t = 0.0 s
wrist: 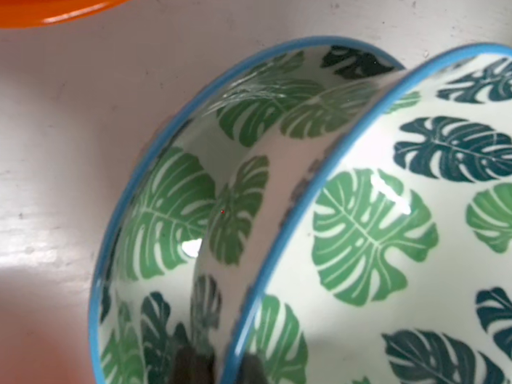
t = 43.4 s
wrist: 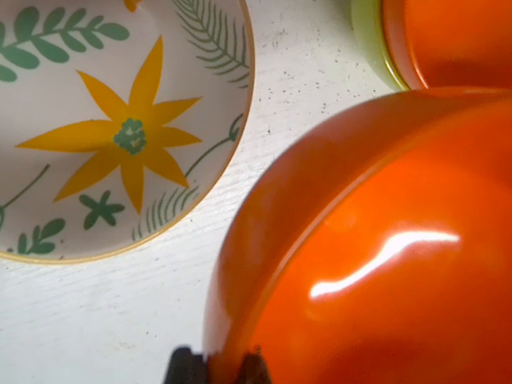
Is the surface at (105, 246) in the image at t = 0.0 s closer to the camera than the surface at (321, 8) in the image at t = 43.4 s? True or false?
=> true
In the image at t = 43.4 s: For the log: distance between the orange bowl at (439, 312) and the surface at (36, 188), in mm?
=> about 141 mm
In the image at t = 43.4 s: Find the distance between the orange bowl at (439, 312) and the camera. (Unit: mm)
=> about 153 mm
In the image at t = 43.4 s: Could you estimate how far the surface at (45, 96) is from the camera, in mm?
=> about 189 mm
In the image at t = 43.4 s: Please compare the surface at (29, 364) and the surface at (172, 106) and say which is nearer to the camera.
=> the surface at (172, 106)
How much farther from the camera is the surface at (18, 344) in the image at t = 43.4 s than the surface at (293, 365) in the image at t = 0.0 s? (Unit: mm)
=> 101 mm
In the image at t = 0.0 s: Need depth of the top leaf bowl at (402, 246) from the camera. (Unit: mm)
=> about 171 mm
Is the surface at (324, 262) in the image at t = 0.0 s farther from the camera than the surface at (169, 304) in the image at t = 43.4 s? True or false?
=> false
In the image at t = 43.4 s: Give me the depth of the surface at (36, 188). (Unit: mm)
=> about 181 mm
